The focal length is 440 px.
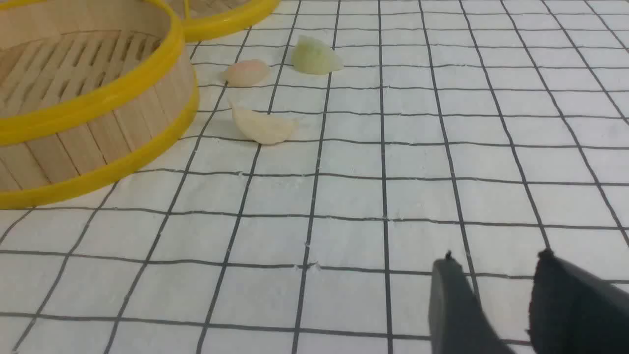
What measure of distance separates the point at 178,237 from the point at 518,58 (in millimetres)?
337

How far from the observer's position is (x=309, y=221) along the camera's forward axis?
11.15 inches

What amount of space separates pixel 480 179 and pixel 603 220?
74 mm

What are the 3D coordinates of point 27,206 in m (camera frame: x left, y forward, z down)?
(0.197, 0.307, 0.017)

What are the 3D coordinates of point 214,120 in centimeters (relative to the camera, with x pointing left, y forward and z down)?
(8.4, 36.7, -5.1)

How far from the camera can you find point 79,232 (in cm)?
28.7

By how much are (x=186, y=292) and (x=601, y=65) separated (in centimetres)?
39.3

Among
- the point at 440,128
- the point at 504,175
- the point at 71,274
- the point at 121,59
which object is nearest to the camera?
the point at 71,274

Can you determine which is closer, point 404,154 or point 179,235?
point 179,235

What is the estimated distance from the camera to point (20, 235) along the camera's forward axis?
28.7 centimetres

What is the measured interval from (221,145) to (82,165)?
0.096m

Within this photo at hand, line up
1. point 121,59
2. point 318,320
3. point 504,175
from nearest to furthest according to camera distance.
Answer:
1. point 318,320
2. point 504,175
3. point 121,59

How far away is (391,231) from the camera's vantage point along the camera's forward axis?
274 millimetres

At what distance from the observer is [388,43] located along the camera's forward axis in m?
0.447

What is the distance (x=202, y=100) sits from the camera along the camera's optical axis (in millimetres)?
390

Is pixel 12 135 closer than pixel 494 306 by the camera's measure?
No

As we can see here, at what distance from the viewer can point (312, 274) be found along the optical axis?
0.255 metres

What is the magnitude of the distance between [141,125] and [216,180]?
66mm

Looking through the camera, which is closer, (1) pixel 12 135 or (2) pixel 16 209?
(1) pixel 12 135

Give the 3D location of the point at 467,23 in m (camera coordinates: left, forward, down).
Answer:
(-0.158, 0.468, -0.166)

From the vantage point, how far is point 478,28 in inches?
18.10

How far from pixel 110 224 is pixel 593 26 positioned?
1.571 ft

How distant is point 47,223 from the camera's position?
0.293 m
